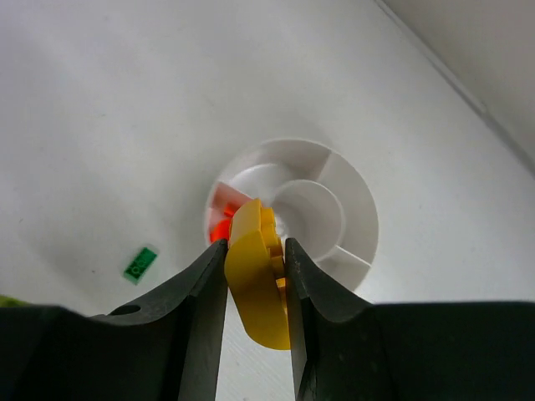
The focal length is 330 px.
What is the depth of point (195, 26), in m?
0.39
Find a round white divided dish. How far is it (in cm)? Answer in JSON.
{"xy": [359, 217], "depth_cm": 30.0}
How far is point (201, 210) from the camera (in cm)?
35.1
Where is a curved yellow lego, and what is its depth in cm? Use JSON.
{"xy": [260, 292], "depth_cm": 13.2}
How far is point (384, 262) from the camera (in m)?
0.38
